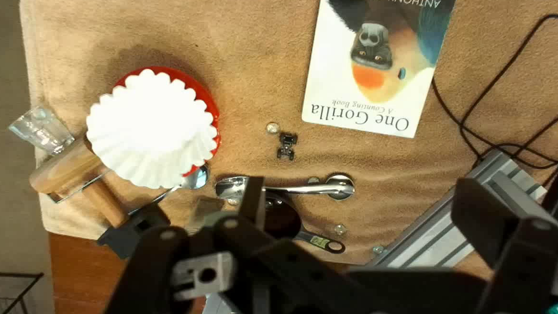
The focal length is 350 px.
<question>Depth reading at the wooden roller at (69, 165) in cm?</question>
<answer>The wooden roller at (69, 165) appears at a camera distance of 50.0 centimetres.</answer>
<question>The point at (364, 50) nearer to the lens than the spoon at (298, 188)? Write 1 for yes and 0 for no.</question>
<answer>1</answer>
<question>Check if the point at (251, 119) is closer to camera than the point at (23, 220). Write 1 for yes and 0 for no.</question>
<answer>1</answer>
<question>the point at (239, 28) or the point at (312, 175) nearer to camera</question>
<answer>The point at (239, 28) and the point at (312, 175) differ in depth, and the closer of them is the point at (239, 28).</answer>
